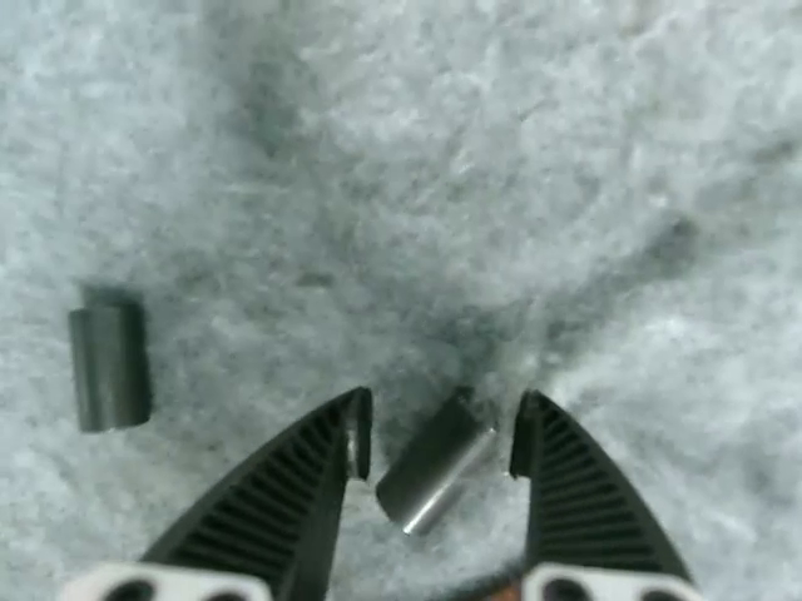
- I'd like the distance from the camera to the dark metal sleeve.
A. 131 mm
B. 45 mm
C. 92 mm
D. 64 mm
- A.
- length the dark metal sleeve please
A. 9 mm
B. 32 mm
C. 17 mm
D. 5 mm
- B.
- Before the grasp: does the dark metal sleeve fit within a 30 mm grip aperture?
A. Yes
B. No
- A.
